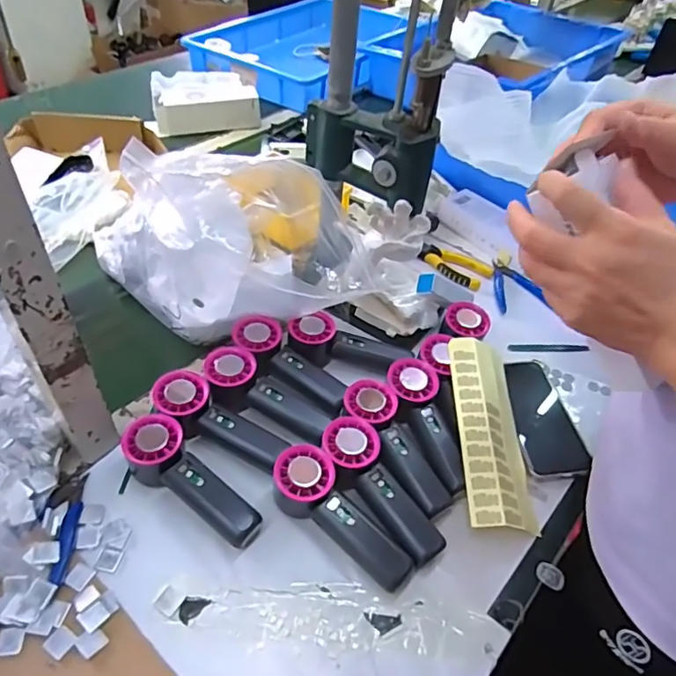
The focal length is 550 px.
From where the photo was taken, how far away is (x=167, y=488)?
21.56 inches

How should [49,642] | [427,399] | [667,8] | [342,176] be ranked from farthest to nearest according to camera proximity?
[667,8], [342,176], [427,399], [49,642]

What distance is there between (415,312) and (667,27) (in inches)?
52.62

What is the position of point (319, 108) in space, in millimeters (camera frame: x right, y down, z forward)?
(-21, -267, 639)

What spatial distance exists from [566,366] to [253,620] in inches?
19.52

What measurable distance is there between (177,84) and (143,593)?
40.14 inches

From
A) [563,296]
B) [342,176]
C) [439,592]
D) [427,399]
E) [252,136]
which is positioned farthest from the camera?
[252,136]

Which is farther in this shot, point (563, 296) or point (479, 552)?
point (479, 552)

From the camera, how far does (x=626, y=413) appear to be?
0.461 metres

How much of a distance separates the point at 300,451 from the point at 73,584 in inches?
9.04

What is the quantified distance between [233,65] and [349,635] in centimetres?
120.3

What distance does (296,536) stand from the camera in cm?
53.1

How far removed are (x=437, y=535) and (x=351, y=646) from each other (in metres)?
0.122

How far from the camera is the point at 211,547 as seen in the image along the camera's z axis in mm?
519

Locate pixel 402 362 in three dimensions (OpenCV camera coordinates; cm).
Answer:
(7.4, 2.8, 62.9)

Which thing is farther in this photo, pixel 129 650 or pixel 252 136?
pixel 252 136

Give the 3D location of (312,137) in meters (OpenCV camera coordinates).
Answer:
(-0.031, -0.240, 0.658)

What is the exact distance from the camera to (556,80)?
111.0 cm

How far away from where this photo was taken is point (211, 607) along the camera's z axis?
18.99 inches

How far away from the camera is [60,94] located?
3.960 feet

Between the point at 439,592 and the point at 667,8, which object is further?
the point at 667,8

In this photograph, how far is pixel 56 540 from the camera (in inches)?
19.62

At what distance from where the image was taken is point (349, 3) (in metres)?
0.550
